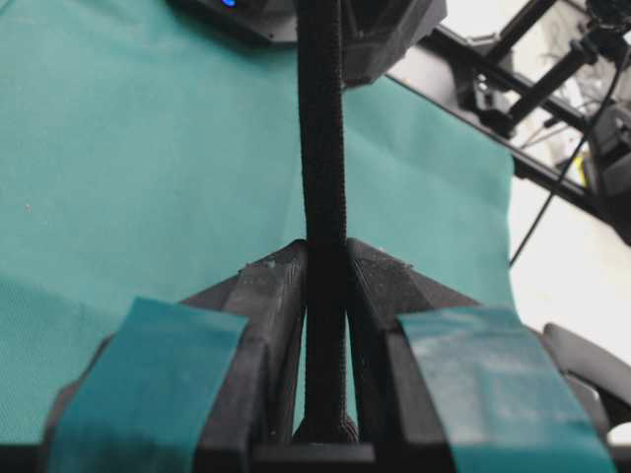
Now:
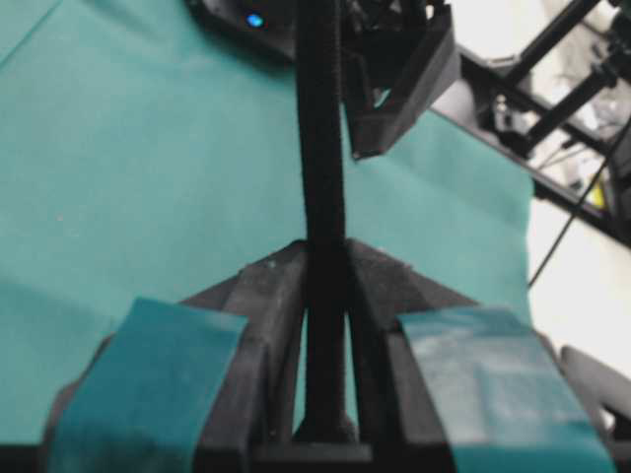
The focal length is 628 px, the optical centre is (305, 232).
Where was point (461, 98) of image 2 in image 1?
[441, 77]
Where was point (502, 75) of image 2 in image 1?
[482, 53]
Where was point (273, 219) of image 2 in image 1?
[251, 203]
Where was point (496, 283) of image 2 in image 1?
[477, 263]
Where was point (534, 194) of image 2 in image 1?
[515, 173]
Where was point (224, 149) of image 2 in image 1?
[199, 133]
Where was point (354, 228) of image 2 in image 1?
hidden
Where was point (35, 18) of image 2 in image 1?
[1, 1]
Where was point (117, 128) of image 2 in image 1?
[89, 113]
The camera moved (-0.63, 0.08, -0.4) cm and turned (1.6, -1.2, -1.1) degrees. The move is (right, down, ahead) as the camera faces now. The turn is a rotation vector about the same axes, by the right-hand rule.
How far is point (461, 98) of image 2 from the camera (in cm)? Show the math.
In image 1: (441, 77)
Lens distortion: small
Corrected for the turn = (441, 77) rotated by (-1.6, 1.2, 1.1) degrees = (457, 98)
Parallax in x = 457 - 461 = -4 px, too small to triangulate
Depth by eye ~ 84.0 cm
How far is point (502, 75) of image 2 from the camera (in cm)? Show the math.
In image 1: (482, 53)
Lens distortion: small
Corrected for the turn = (482, 53) rotated by (-1.6, 1.2, 1.1) degrees = (498, 74)
Parallax in x = 498 - 502 = -4 px, too small to triangulate
Depth by eye ~ 91.8 cm
